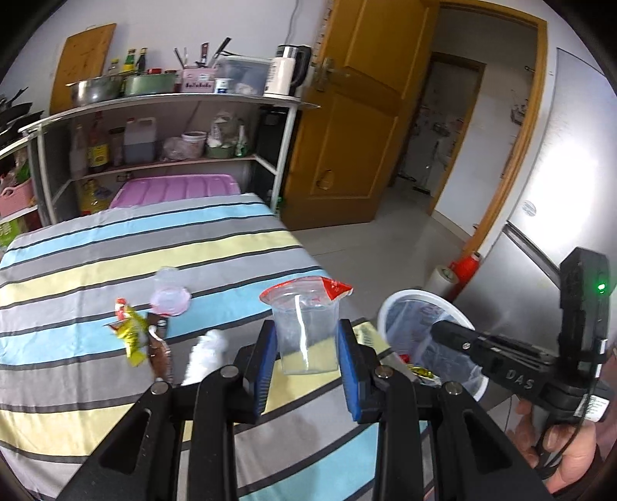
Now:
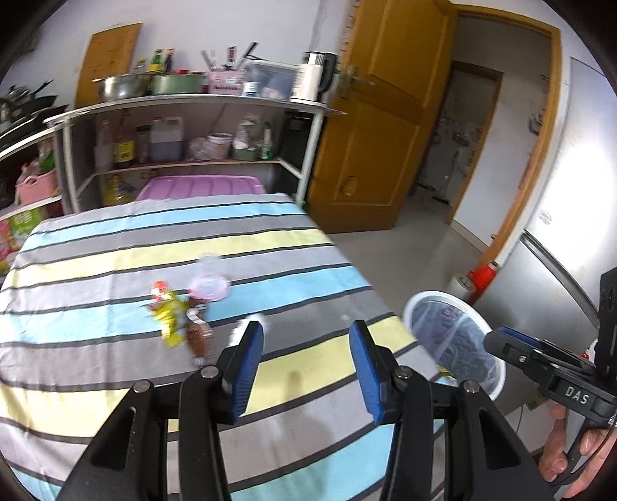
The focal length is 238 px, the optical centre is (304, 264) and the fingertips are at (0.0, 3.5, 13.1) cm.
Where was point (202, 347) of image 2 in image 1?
[164, 366]
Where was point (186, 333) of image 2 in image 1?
[148, 351]
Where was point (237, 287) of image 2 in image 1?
[199, 299]
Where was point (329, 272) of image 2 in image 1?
[296, 277]
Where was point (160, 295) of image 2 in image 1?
[121, 312]
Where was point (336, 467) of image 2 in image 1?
[325, 471]
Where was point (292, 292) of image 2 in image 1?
[255, 301]
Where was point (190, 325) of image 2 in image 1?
[152, 342]
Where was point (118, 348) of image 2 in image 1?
[87, 368]
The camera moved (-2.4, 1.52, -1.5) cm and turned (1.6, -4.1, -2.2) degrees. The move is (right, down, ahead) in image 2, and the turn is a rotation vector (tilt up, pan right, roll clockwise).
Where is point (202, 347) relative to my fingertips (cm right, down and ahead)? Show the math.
In image 1: (164, 366)
Lens distortion: too large to triangulate
Estimated depth: about 18.7 cm
Right of the camera: about -9.0 cm
Down from the camera: about 7.3 cm
Offset = (right, down, depth) - fingertips = (-9.0, 7.3, 18.7) - (0.0, 3.5, 13.1) = (-9.0, 3.8, 5.6) cm
Between the fingers? no
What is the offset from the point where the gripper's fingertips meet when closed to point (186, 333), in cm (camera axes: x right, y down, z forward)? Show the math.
In image 1: (148, 351)
Lens distortion: too large to triangulate
Estimated depth: about 20.1 cm
Right of the camera: about -11.3 cm
Down from the camera: about 6.6 cm
Offset = (right, down, depth) - fingertips = (-11.3, 6.6, 20.1) - (0.0, 3.5, 13.1) = (-11.3, 3.1, 7.0) cm
Between the fingers? no
